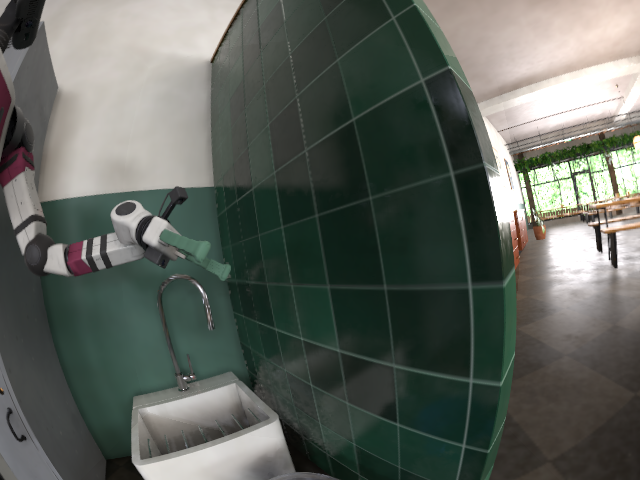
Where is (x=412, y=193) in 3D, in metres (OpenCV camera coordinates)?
(0.136, -0.068, 0.353)

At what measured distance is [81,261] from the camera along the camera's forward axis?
0.336m

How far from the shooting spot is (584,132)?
5.267 meters

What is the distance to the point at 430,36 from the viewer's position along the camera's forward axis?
0.891 feet

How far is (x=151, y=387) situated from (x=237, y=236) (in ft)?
2.593

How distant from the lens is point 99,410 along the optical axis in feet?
2.041

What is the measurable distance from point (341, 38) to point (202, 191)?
36.26 inches

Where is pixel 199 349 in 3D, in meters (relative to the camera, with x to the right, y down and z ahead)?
(-0.540, 0.491, 0.981)

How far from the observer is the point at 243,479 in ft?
1.740

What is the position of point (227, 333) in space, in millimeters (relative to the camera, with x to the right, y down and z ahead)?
(-430, 434, 1075)

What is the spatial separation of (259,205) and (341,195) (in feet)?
1.169

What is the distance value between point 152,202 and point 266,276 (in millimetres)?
653

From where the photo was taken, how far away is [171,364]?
0.889m

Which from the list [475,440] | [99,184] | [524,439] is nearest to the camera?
[475,440]

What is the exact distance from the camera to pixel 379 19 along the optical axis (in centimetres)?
33.0

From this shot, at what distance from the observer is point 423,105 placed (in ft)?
1.026

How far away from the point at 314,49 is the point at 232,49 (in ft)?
2.318

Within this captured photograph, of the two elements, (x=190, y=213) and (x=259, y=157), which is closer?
(x=259, y=157)

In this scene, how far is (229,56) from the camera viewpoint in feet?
2.997

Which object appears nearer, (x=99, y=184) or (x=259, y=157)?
(x=259, y=157)

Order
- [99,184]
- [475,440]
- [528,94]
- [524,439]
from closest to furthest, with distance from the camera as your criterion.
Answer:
[475,440], [524,439], [99,184], [528,94]

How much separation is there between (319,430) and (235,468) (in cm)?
30.2

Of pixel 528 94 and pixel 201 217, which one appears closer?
pixel 201 217
